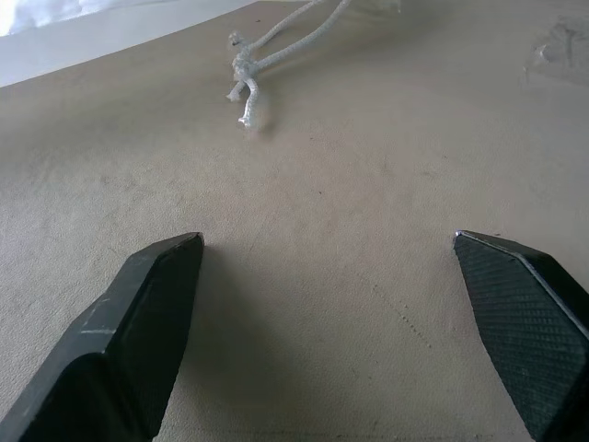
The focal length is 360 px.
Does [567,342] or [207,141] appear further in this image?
[207,141]

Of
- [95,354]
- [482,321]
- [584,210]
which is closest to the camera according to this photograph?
[95,354]

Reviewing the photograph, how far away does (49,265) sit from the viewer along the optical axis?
101mm

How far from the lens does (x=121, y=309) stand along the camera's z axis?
61mm

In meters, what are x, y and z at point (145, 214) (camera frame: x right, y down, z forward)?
(-0.046, -0.003, 0.113)

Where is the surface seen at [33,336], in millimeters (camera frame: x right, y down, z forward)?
(-65, 28, 90)

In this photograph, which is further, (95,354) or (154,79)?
(154,79)

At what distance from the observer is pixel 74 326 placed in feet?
0.196

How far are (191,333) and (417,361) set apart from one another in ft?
0.181

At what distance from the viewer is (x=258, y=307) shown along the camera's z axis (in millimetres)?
94

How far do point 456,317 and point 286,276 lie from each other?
1.77 inches

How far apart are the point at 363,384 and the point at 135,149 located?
0.347 ft

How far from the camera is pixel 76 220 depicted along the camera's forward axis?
0.111 m

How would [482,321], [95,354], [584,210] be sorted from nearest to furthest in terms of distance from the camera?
[95,354] → [482,321] → [584,210]

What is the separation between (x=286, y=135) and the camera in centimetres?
13.2

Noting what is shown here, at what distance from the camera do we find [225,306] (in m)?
0.095

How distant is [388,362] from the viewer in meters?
0.086

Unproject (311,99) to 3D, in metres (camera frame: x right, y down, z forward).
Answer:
(0.007, -0.049, 0.142)

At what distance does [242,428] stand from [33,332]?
2.28 inches

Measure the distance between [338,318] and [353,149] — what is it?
0.204ft

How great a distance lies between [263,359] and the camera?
3.39 inches

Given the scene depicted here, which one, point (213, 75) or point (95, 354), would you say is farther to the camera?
point (213, 75)
